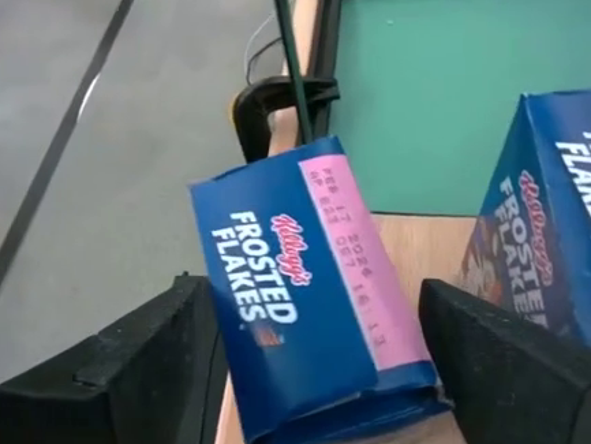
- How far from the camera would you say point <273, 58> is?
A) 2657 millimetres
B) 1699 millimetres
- B
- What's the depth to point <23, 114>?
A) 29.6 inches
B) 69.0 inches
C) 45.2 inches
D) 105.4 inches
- B
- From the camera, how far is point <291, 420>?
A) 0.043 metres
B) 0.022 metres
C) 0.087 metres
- C
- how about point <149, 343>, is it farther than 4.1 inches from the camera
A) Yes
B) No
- B
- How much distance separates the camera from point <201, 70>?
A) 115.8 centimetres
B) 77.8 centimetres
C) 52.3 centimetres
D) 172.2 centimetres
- D
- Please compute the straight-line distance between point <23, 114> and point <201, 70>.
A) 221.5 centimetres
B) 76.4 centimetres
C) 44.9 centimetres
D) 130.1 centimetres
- B
